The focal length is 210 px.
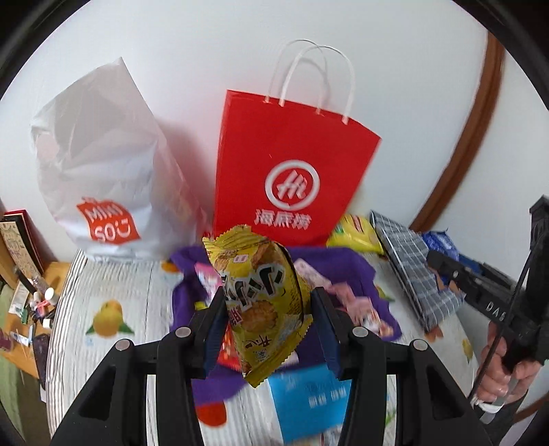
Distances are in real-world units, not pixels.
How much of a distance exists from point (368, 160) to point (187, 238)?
32.0 centimetres

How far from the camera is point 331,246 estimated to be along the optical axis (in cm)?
43.1

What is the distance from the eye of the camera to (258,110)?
0.221 meters

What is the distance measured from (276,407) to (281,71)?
46.5 cm

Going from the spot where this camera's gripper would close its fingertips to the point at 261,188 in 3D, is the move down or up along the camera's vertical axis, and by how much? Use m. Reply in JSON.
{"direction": "up", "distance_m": 0.108}

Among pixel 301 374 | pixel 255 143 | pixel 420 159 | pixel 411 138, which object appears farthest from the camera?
pixel 420 159

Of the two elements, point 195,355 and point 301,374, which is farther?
point 301,374

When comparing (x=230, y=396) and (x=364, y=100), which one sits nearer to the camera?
(x=230, y=396)

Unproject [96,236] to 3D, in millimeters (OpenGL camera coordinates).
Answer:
(-265, 2, -241)

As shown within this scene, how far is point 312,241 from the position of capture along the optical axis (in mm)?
398

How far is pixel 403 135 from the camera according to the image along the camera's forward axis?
39.4 cm

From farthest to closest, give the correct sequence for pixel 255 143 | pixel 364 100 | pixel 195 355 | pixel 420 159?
pixel 420 159
pixel 364 100
pixel 255 143
pixel 195 355

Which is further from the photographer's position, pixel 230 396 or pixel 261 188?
pixel 261 188

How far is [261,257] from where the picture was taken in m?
0.094

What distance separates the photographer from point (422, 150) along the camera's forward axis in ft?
1.420

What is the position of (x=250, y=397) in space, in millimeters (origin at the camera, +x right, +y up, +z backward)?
(-26, -204, -212)

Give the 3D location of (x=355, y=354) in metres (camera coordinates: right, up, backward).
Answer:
(0.032, -0.043, -0.065)

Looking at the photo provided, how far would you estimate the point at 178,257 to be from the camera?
29.7cm

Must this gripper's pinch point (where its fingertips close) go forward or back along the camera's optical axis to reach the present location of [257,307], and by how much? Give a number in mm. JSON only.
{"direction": "back", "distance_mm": 36}

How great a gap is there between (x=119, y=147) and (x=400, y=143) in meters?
0.561

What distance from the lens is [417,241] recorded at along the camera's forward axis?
1.808 ft

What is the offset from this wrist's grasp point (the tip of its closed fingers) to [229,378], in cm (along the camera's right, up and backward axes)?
(-4.6, -12.5, -6.9)

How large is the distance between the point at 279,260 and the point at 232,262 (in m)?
0.023

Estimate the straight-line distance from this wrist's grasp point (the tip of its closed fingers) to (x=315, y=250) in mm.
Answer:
282

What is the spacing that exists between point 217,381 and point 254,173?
27.2cm

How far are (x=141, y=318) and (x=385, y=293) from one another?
1.510 feet

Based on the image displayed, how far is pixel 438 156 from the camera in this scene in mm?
454
